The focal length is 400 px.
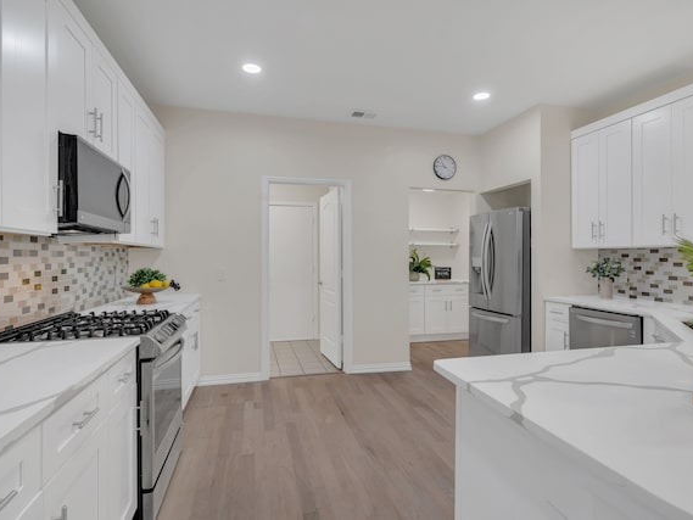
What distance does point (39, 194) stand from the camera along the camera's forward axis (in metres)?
1.62

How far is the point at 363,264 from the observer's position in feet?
14.0

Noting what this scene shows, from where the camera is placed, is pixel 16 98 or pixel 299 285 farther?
pixel 299 285

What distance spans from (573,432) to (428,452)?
196cm

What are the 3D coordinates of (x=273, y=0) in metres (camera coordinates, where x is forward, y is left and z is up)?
(2.26, 0.41, 1.46)

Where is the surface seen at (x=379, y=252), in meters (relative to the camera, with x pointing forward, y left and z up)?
(4.33, -0.36, 0.08)

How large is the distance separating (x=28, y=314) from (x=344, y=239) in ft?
9.02

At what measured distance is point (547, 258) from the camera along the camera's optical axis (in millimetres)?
3718

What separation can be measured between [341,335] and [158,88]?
289 centimetres

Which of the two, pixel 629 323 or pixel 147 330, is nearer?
pixel 147 330

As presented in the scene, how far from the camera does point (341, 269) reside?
4322mm

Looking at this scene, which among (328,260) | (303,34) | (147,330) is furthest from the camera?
(328,260)

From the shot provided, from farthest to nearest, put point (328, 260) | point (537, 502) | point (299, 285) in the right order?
point (299, 285), point (328, 260), point (537, 502)

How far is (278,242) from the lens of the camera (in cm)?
577

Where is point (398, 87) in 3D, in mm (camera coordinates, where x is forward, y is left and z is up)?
(3353, -443, 1456)

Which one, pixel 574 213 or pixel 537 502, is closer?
pixel 537 502

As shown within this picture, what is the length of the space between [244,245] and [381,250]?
144 cm

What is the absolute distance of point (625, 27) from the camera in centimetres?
248

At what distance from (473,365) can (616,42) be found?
268 centimetres

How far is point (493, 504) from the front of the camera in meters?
1.06

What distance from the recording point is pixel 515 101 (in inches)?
144

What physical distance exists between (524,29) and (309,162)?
89.5 inches

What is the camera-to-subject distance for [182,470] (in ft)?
7.68
